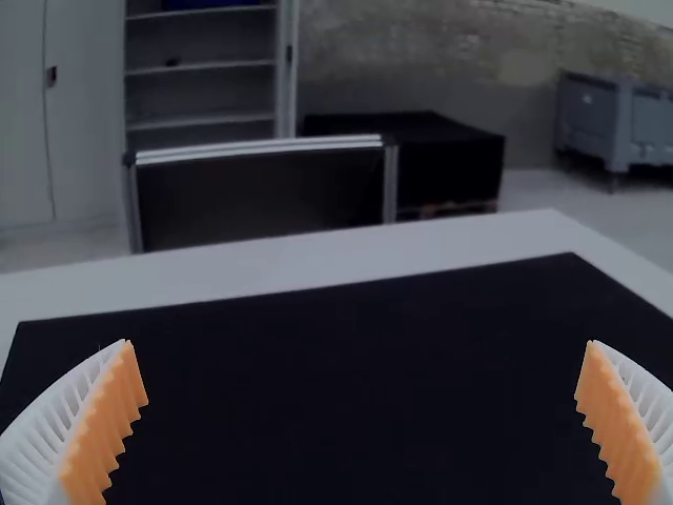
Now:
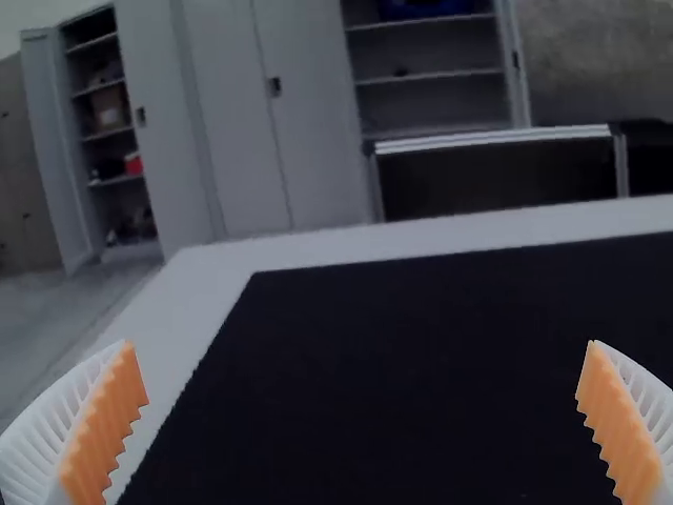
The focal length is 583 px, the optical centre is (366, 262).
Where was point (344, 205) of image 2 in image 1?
[106, 198]
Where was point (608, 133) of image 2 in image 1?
[380, 143]
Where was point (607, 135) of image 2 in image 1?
[379, 145]
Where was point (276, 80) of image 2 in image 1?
[53, 69]
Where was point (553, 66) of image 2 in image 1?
[328, 58]
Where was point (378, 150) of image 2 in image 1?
[139, 161]
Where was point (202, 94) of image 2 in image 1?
out of view
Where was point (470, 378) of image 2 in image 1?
[241, 469]
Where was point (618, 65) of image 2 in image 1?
[399, 59]
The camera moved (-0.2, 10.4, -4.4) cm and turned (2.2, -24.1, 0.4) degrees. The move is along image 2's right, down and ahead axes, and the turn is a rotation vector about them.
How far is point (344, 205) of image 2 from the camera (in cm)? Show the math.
Match in image 1: (106, 198)
Lens distortion: too large to triangulate
Estimated depth ≈ 360.2 cm
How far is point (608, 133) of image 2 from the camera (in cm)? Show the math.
Match in image 1: (380, 143)
Lens distortion: too large to triangulate
Estimated depth ≈ 155.6 cm
